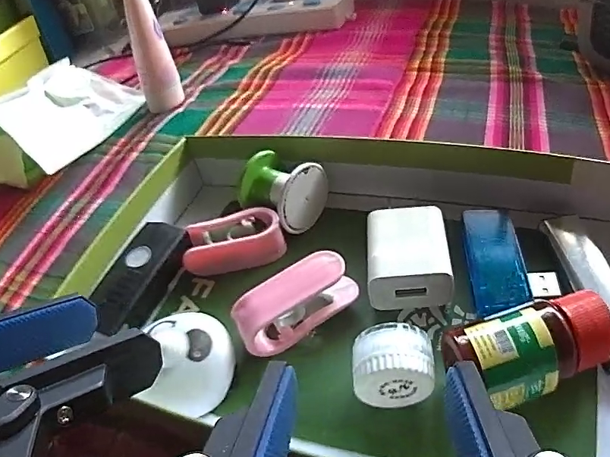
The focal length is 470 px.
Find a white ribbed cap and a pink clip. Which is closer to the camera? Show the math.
White ribbed cap: pixel (392, 356), depth ≈ 14.3 cm
Pink clip: pixel (275, 315), depth ≈ 16.4 cm
Compare the depths: 14.3 < 16.4
Closer: white ribbed cap
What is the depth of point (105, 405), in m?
0.10
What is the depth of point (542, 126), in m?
0.27
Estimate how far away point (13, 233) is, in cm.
26.3
